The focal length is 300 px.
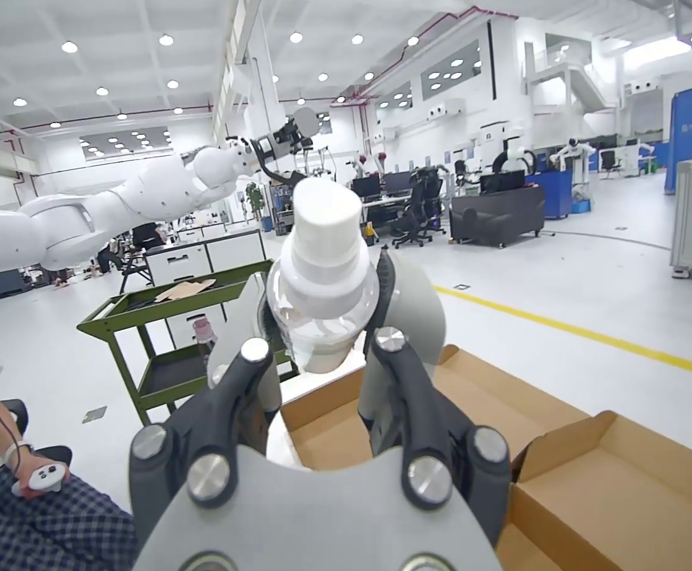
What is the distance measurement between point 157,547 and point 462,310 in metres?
2.387

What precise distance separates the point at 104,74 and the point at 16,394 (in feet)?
16.544

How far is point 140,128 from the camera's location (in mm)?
5804

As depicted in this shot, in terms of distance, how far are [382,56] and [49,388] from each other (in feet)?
21.820

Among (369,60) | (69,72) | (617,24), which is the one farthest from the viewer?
(369,60)

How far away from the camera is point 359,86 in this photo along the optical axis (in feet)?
19.601

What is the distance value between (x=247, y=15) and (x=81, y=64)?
2.933 meters

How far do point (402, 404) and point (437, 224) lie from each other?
4.858 m

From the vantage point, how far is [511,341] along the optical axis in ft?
5.880

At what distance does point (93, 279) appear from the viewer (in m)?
5.389

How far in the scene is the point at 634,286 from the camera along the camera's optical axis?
83.42 inches

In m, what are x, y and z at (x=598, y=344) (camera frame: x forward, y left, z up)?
(1.609, -1.389, -0.329)

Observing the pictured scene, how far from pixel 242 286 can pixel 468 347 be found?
140.7 centimetres

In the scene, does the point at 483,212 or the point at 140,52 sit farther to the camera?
the point at 140,52

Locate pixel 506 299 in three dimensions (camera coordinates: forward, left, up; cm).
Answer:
(230.2, -123.0, -11.1)

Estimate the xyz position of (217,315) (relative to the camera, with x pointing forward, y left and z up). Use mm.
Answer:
(2055, 914, -211)

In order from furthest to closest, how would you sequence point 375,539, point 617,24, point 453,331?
point 617,24 > point 453,331 > point 375,539

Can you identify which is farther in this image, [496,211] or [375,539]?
[496,211]

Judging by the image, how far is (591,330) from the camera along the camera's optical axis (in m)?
1.736

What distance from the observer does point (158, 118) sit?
5.884 m

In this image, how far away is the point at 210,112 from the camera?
6119 millimetres

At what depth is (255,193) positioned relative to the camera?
5375 mm

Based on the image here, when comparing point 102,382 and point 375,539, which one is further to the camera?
point 102,382
